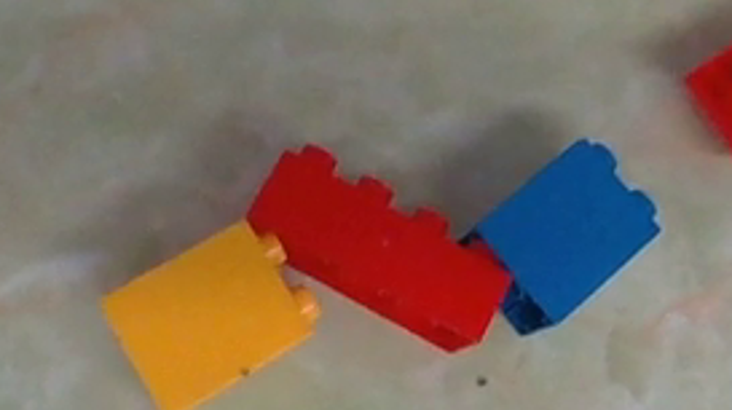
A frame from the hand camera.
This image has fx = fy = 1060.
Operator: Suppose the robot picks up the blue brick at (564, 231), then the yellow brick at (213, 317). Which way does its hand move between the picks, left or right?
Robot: Left.
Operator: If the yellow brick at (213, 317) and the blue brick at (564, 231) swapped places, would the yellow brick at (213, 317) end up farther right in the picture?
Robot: Yes.
